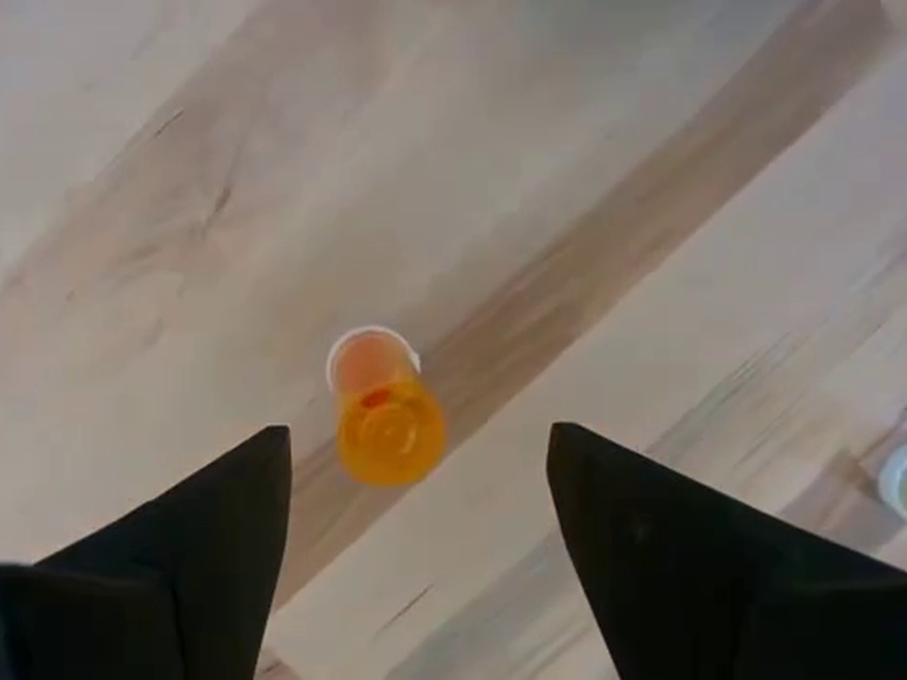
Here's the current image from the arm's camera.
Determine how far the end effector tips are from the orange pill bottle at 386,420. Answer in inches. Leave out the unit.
0.7
